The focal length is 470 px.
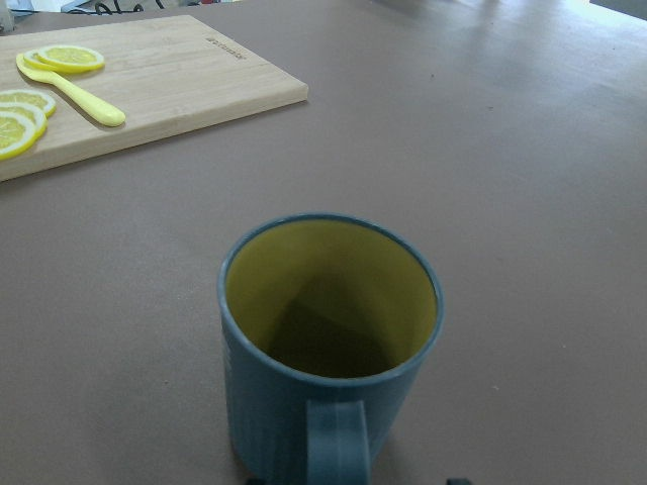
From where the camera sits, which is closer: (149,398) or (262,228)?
(262,228)

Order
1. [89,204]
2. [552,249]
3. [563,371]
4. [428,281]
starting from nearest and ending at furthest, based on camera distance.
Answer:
1. [428,281]
2. [563,371]
3. [89,204]
4. [552,249]

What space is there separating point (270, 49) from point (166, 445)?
1.709ft

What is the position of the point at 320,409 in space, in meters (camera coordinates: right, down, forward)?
(-0.001, 0.050, 0.143)

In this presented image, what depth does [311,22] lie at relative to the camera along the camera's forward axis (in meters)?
0.711

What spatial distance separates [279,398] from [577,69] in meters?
0.761

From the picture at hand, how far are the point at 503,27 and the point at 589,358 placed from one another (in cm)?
73.4

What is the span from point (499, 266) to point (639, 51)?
762 mm

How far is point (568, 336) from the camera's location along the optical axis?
29.8 cm

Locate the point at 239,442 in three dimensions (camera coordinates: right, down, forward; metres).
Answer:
(-0.036, 0.084, 0.201)

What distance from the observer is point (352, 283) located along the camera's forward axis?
21.8 centimetres

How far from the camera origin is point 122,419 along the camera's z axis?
0.221 meters

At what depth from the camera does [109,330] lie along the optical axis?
256mm

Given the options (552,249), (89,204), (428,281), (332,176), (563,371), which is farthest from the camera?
(332,176)

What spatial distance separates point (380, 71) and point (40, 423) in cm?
53.1

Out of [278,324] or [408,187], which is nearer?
[278,324]

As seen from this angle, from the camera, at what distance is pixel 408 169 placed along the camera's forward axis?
1.401 ft

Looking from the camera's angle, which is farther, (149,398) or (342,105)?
(342,105)

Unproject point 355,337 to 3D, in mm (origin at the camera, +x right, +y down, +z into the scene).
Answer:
(16, 47, 236)

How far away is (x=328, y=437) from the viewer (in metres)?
0.139

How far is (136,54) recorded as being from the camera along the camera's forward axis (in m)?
0.495

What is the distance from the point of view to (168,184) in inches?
14.24

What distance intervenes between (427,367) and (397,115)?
12.59 inches
